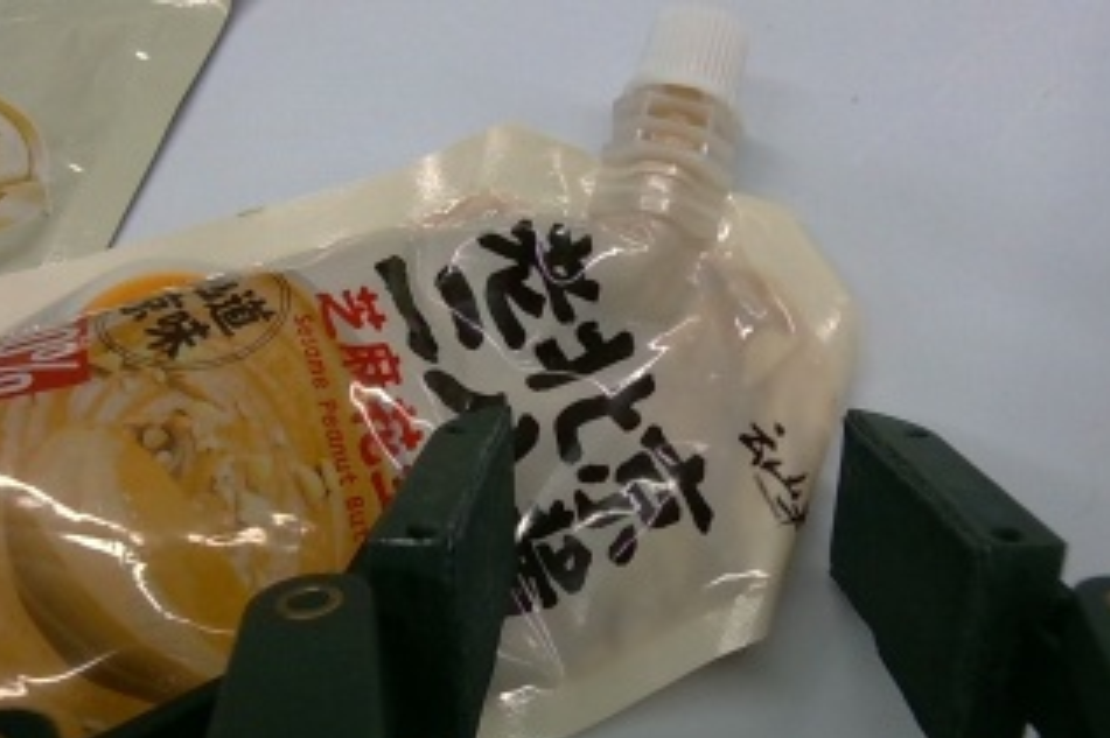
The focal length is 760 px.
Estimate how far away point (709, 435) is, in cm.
11.6
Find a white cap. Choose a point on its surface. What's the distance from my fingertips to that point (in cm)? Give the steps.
Where the fingertips would meet: pixel (670, 477), depth: about 11.2 cm
White cap: pixel (698, 40), depth: about 14.9 cm
Forward = object depth - fingertip depth = 14.9 - 11.2 = 3.7 cm
Right of the fingertips: about 0.9 cm
Down from the fingertips: about -8.3 cm
Total distance = sqrt(forward^2 + right^2 + down^2) = sqrt(3.7^2 + 0.9^2 + (-8.3)^2) = 9.1 cm
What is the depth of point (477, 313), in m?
0.120
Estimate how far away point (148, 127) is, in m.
0.141
